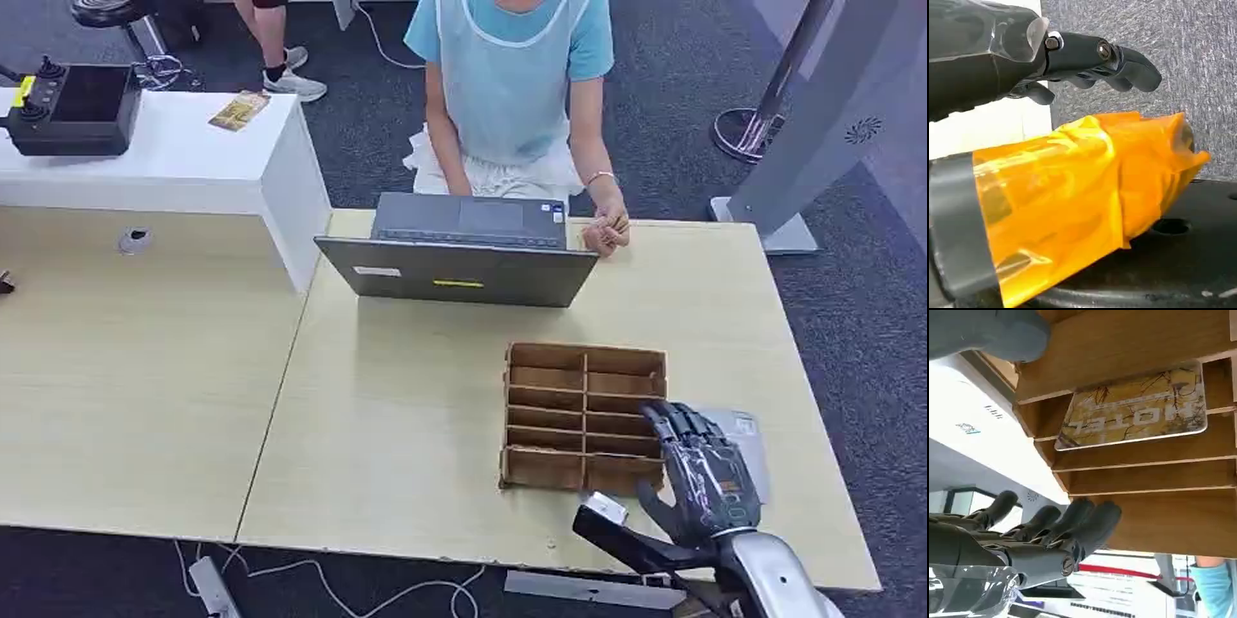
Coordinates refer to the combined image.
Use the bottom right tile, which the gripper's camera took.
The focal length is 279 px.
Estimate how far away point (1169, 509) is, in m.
0.208
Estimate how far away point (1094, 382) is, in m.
0.127
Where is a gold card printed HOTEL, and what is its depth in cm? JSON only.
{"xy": [1133, 407], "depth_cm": 10.7}
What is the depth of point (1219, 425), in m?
0.140
